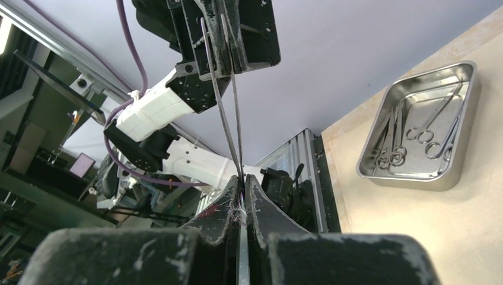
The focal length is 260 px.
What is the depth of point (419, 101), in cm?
52.4
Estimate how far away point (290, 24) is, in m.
0.61
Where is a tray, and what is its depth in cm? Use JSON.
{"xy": [418, 92], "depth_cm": 53.6}
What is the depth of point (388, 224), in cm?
42.1
